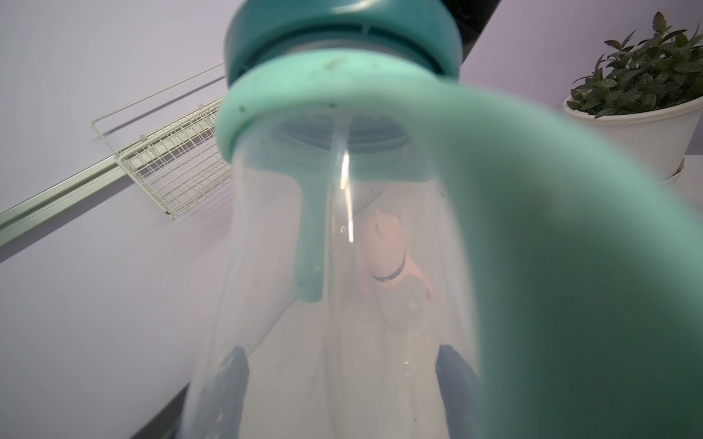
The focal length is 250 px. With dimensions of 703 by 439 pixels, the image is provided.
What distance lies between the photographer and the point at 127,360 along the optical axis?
43.4cm

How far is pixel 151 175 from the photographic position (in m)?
0.403

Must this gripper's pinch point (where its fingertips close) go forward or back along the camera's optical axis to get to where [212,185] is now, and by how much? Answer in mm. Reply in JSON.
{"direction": "forward", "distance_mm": 382}

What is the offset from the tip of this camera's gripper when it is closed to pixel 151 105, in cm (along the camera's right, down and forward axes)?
(-31.3, -21.7, 30.3)

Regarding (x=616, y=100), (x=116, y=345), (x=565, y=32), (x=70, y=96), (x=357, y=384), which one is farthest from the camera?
(x=565, y=32)

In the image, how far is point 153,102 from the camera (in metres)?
0.399

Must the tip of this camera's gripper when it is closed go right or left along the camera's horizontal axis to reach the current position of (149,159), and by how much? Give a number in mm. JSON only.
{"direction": "left", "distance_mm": 314}

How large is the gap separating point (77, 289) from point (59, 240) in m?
0.075

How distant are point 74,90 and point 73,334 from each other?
342 millimetres

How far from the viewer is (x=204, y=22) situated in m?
0.425

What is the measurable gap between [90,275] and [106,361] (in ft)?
0.476

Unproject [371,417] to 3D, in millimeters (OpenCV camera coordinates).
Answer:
(6, 46, 61)

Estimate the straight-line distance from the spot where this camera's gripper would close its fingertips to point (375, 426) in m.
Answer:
0.038

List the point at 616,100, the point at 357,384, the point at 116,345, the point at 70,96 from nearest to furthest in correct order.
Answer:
the point at 357,384 → the point at 70,96 → the point at 616,100 → the point at 116,345

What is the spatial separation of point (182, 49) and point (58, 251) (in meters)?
0.346

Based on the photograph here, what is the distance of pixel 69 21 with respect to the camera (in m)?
0.331

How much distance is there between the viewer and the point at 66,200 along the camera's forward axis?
344 millimetres

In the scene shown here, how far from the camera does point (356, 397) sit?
6.7cm

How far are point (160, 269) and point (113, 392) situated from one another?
20.9 centimetres

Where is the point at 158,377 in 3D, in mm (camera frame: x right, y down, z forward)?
(-355, 287, 467)

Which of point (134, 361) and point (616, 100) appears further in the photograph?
point (134, 361)

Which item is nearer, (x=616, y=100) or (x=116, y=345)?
(x=616, y=100)

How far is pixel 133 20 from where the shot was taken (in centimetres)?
36.9

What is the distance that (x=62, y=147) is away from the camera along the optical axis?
0.342 meters

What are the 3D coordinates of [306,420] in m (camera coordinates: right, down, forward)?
(-0.043, 0.208, 0.269)

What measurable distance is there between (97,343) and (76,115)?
1.098 ft

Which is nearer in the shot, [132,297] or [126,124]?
[126,124]
